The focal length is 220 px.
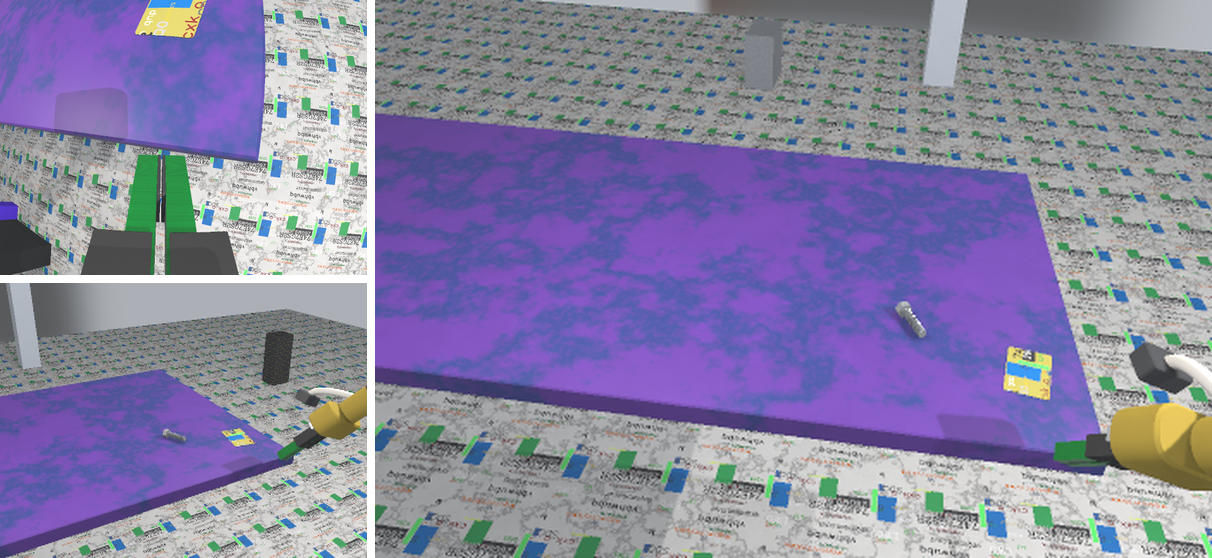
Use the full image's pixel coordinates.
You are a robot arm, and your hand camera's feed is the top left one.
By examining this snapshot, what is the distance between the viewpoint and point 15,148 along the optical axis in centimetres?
149.8

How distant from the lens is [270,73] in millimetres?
951

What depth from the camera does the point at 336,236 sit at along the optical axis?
72.4 cm

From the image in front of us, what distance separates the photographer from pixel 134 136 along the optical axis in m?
0.151

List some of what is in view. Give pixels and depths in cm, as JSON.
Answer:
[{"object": "card", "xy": [173, 13], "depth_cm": 16.0}]

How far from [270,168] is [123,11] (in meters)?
0.857

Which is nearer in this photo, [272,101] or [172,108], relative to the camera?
[172,108]

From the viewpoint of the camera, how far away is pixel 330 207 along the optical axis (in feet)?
2.503

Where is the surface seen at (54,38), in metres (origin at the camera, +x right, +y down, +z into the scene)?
(-0.152, -0.123, 0.214)

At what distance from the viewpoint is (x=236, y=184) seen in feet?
3.003

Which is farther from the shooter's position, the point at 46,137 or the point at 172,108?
the point at 46,137

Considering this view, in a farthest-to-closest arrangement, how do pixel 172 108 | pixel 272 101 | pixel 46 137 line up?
pixel 46 137 → pixel 272 101 → pixel 172 108

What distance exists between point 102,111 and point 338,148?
3.201 ft

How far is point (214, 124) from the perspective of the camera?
13.4 cm

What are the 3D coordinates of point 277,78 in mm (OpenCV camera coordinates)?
(440, -271, 937)

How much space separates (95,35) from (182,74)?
108mm

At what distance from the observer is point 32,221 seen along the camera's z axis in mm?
1284

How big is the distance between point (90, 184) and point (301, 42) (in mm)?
1367
